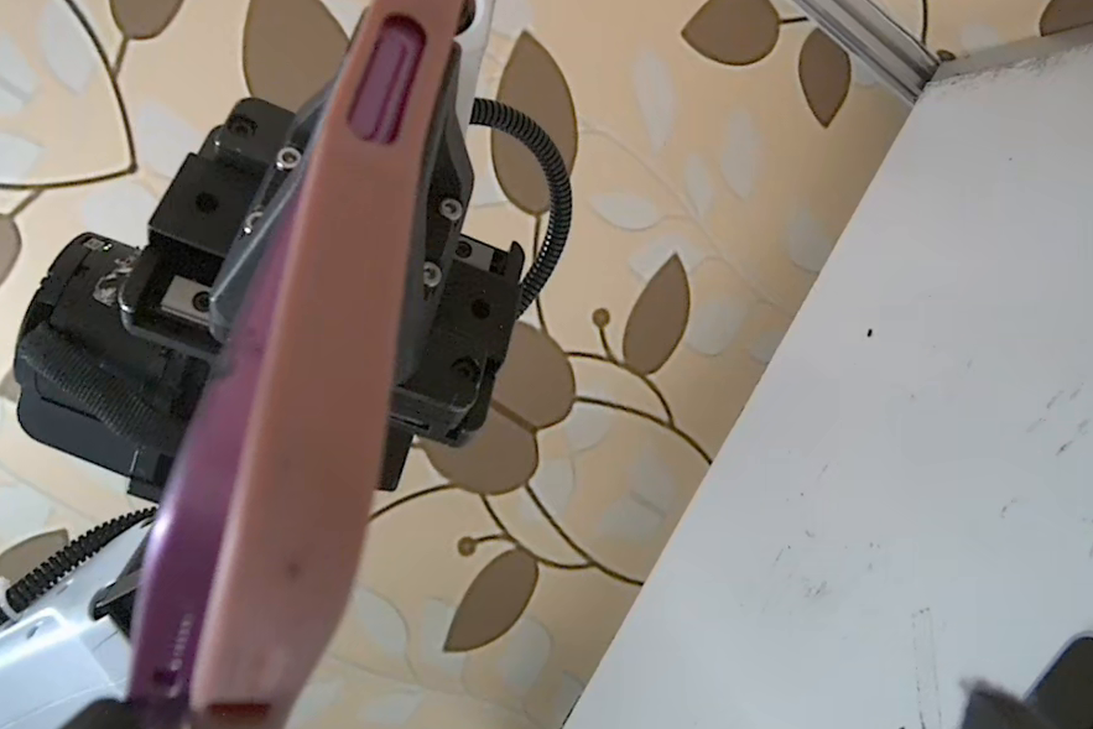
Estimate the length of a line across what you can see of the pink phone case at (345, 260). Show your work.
Actual span ≈ 1.3 cm
Edge pixels: (279, 246), (408, 274)
Apparent span = √((408 - 279)² + (274 - 246)²) = 132 px
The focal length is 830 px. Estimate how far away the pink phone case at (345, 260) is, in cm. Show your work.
Distance from the camera = focal length · actual span / apparent span = 830 · 1.3 / 132 = 8.2 cm
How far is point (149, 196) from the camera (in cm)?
68.7
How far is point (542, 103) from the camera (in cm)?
74.5
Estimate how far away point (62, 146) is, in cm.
67.2
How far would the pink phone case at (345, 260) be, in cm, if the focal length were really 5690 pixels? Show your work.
Distance from the camera = focal length · actual span / apparent span = 5690 · 1.3 / 132 = 56.0 cm
